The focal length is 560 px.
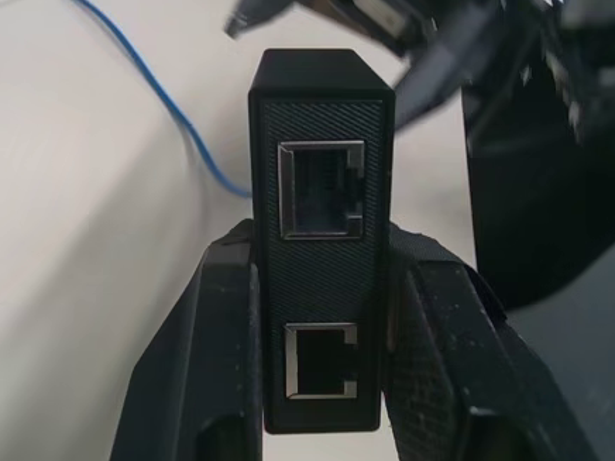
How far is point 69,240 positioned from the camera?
0.254 meters

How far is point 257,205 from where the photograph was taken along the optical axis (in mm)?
84

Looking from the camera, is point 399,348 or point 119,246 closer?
point 399,348

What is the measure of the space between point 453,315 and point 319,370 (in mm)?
27

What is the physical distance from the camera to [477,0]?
0.167 meters

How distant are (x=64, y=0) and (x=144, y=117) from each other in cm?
14.2

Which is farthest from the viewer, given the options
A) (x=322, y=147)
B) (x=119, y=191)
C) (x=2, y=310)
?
(x=119, y=191)

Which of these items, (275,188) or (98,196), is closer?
(275,188)

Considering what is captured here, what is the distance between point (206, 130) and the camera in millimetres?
355

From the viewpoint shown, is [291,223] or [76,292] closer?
[291,223]

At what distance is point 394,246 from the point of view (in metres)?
0.087

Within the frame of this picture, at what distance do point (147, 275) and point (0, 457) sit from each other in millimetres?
98

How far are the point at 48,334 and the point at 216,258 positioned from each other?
164 millimetres

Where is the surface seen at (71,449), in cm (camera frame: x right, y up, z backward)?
(-8.3, -7.7, -19.4)

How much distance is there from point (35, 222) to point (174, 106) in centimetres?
13.3

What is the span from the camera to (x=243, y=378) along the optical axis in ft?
0.201

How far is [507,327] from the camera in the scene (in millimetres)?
69

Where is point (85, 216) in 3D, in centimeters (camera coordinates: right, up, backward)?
(-11.0, 0.7, -26.8)

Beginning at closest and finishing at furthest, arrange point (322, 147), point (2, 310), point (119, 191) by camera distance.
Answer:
point (322, 147)
point (2, 310)
point (119, 191)

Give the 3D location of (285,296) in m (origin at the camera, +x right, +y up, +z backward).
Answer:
(-0.003, -0.010, -0.083)

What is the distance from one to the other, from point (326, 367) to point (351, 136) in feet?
0.117

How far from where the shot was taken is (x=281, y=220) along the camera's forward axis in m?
0.081

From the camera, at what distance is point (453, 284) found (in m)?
0.076
